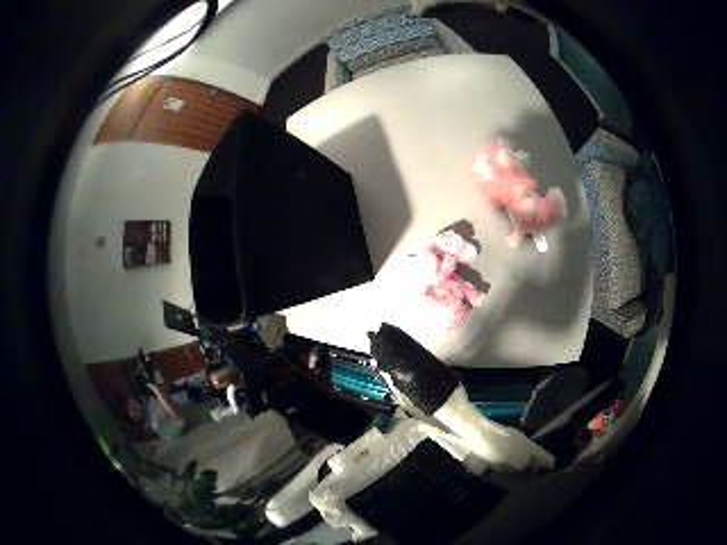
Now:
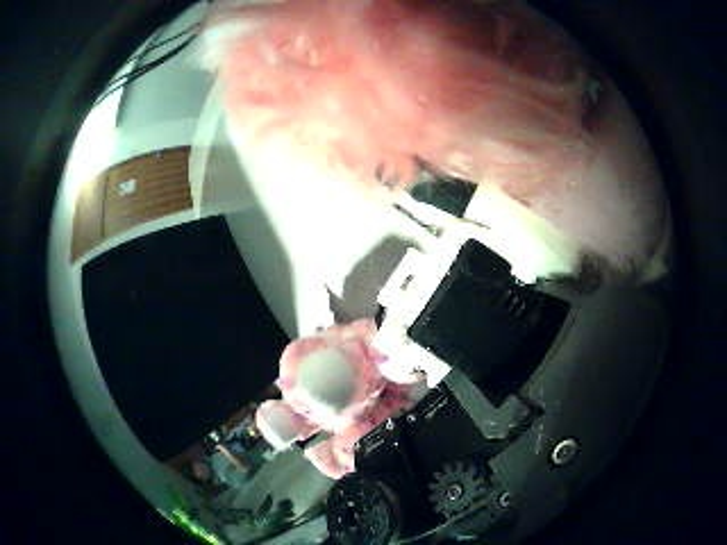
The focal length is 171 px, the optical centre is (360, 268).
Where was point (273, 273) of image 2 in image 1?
[390, 219]
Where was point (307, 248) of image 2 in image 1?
[427, 213]
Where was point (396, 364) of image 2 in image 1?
[467, 252]
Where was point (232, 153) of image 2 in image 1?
[385, 147]
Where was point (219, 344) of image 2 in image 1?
[345, 240]
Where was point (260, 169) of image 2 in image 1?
[411, 169]
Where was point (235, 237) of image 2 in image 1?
[357, 191]
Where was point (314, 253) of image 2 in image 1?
[430, 216]
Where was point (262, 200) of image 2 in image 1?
[405, 183]
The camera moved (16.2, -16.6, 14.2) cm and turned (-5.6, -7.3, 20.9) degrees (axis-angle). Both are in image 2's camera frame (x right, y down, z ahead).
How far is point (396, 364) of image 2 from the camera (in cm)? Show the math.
Same point in image 1: (467, 252)
Lens distortion: too large to triangulate
Estimated depth ~ 8.2 cm
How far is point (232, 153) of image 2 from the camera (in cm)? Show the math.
Same point in image 1: (385, 147)
Lens distortion: too large to triangulate
Estimated depth ~ 16.9 cm
